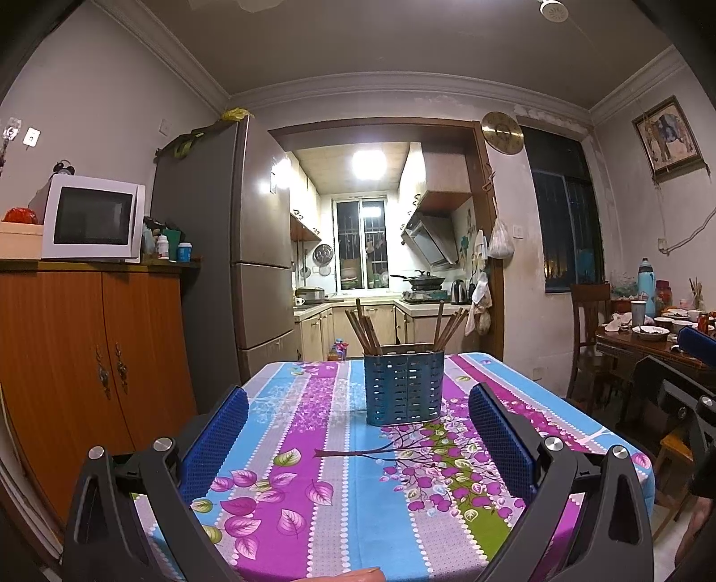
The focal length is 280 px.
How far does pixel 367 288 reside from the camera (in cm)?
395.5

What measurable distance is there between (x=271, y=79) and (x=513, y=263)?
214.0cm

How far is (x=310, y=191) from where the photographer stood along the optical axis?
310.7 centimetres

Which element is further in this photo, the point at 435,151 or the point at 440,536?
the point at 435,151

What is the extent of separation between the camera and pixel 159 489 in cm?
4.6

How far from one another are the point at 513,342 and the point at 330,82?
2.231m

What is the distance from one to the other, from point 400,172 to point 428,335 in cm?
215.6

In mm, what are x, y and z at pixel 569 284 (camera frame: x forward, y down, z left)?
(1645, -155, -1629)

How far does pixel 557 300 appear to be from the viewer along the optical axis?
1580 millimetres

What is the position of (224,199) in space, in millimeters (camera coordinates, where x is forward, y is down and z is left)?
(1004, -445, 557)

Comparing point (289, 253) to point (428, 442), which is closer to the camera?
point (428, 442)

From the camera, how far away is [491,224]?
1587mm

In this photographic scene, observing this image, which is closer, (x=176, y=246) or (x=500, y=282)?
(x=176, y=246)

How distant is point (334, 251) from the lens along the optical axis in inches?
152.12

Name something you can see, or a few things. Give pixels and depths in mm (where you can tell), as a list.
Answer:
- microwave (92, 217)
- floral tablecloth (340, 488): 309 mm
- chair (591, 323): 1509 mm
- blue slotted utensil holder (404, 388): 473 mm
- fridge (251, 251): 1082 mm
- wooden cabinet (90, 358)

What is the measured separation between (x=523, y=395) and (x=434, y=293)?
6.464ft

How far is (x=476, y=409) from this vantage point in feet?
0.338

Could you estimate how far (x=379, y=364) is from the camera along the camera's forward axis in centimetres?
47.1
